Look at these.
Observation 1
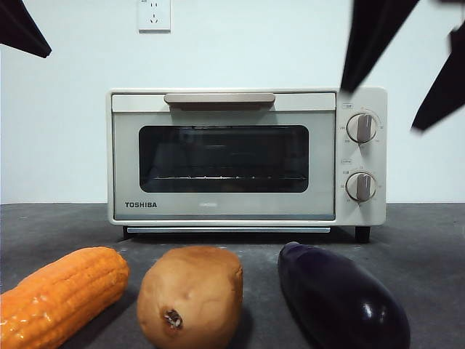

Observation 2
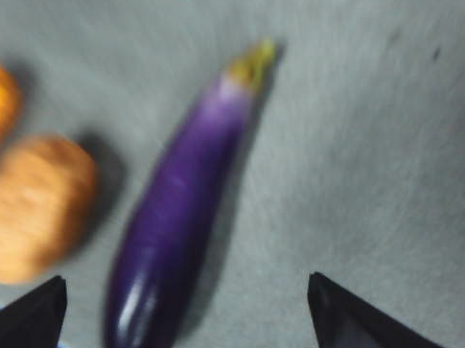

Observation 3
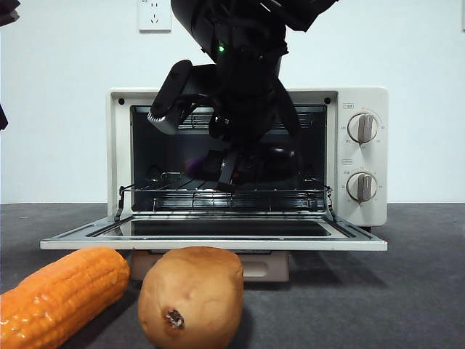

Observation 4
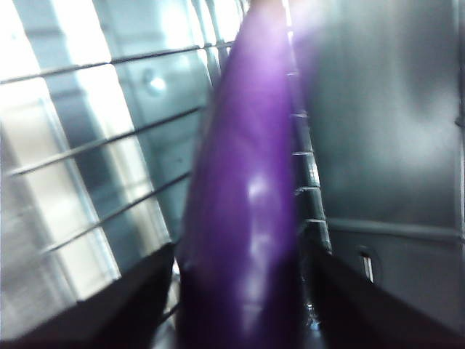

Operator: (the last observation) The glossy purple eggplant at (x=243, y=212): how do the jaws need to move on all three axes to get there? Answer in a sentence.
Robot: The TCP reaches the glossy purple eggplant at (x=243, y=212) after a tool-frame translation of 0 centimeters right, 3 centimeters up and 2 centimeters back.
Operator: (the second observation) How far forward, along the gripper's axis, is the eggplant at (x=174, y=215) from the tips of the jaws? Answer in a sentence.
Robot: Counting only the direction the gripper points, the eggplant at (x=174, y=215) is ahead of the jaw tips by 11 centimeters.
